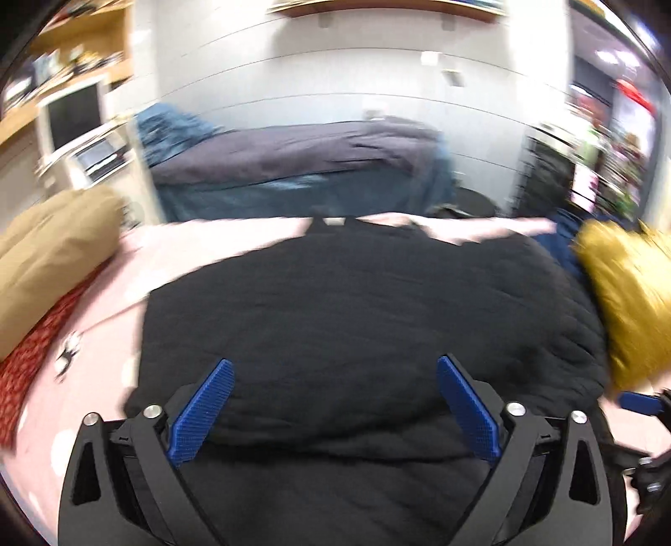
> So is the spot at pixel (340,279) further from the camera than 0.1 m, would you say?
Yes.
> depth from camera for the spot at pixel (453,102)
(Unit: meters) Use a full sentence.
The spot at pixel (453,102) appears at a camera distance of 1.035 m.
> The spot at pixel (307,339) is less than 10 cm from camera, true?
No.
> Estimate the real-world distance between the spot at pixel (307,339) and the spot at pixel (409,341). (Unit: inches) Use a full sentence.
The estimated distance from the spot at pixel (409,341) to the spot at pixel (307,339) is 3.1 in.
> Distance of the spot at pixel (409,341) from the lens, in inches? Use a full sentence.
The spot at pixel (409,341) has a depth from the camera of 7.4 in.
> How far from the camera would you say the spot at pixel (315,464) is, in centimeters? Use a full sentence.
The estimated depth of the spot at pixel (315,464) from the camera is 15.7 cm.
